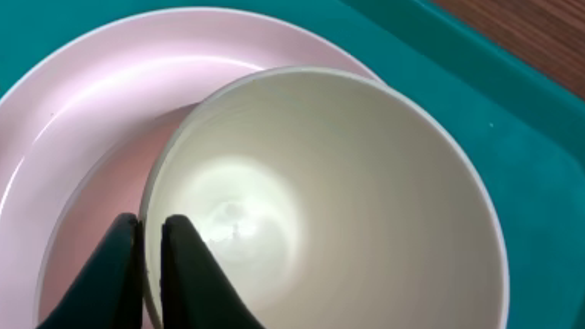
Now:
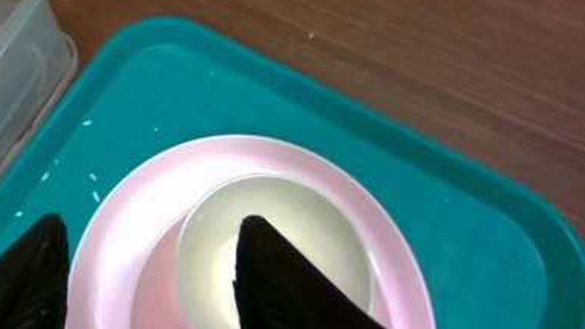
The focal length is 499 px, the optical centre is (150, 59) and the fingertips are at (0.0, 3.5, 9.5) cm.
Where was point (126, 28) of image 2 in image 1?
out of view
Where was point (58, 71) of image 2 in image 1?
out of view
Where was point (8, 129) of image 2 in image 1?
out of view
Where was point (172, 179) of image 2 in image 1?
[116, 67]
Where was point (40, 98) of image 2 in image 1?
out of view
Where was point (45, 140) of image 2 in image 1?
out of view
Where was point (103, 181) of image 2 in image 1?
[6, 64]
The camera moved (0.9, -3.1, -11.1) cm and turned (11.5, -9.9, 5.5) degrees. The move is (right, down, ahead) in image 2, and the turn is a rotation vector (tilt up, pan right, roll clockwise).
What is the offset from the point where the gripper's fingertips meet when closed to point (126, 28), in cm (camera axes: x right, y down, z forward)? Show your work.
In image 1: out of view, so can't triangulate
Estimated depth ≈ 34.6 cm
Right of the camera = (x - centre x) * depth / focal length = (126 - 150) * 34.6 / 499 = -1.7 cm
Down from the camera = (y - centre y) * depth / focal length = (28 - 59) * 34.6 / 499 = -2.1 cm
Offset = (right, down, depth) - fingertips = (-1.7, -2.1, 34.6) - (0.0, 3.5, 9.5) = (-1.7, -5.6, 25.1) cm
Between the fingers? no
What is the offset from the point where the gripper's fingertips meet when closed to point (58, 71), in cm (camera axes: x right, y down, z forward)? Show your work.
In image 1: out of view, so can't triangulate
Estimated depth ≈ 34.4 cm
Right of the camera = (x - centre x) * depth / focal length = (58 - 150) * 34.4 / 499 = -6.3 cm
Down from the camera = (y - centre y) * depth / focal length = (71 - 59) * 34.4 / 499 = 0.8 cm
Offset = (right, down, depth) - fingertips = (-6.3, 0.8, 34.4) - (0.0, 3.5, 9.5) = (-6.3, -2.7, 24.9) cm
Between the fingers? no
